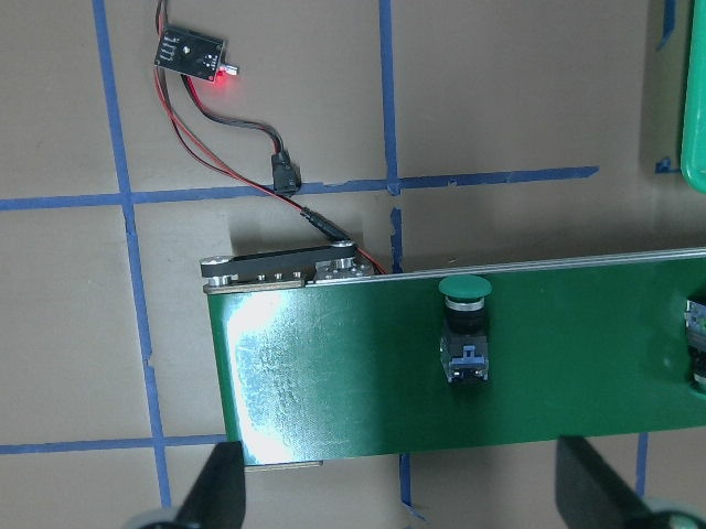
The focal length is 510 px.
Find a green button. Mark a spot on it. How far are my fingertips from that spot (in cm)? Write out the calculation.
Where the fingertips would meet: pixel (395, 449), depth ~ 16.0 cm
Green button: pixel (459, 287), depth ~ 39.4 cm
Ahead = object depth - fingertip depth = 39.4 - 16.0 = 23.4 cm
Right of the fingertips ~ 6.7 cm
Down from the fingertips ~ -4.2 cm
Straight-line distance = sqrt(ahead**2 + right**2 + down**2) = sqrt(23.4**2 + 6.7**2 + (-4.2)**2) = 24.7 cm
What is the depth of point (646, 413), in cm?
42.8
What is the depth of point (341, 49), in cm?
43.7
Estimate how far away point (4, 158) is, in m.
0.451
